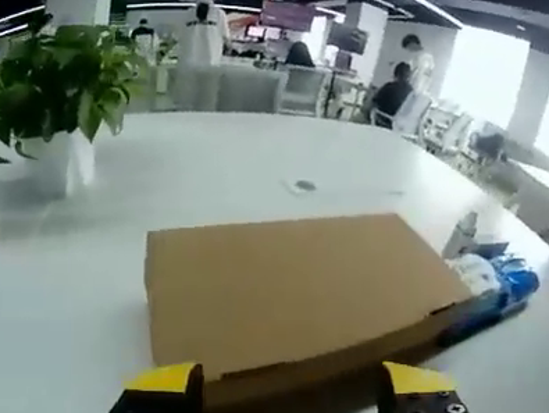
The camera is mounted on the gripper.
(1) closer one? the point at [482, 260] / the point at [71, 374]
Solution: The point at [71, 374].
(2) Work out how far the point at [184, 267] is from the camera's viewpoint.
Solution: 23.5 cm.
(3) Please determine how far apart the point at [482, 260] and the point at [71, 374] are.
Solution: 51.8 cm.
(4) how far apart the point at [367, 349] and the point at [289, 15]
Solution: 361.5 cm.
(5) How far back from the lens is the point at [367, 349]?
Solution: 20.2 cm.
